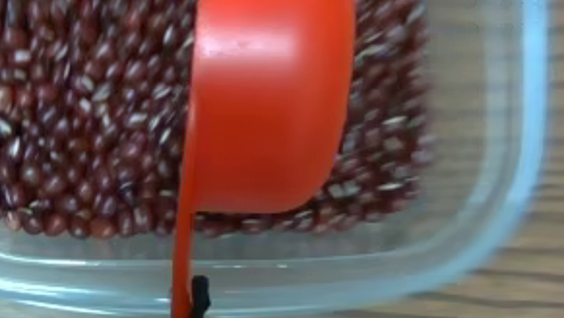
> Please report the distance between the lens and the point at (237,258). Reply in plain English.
Its depth is about 210 mm.
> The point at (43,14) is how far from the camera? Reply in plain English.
Close to 168 mm.
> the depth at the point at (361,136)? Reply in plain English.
Around 192 mm.
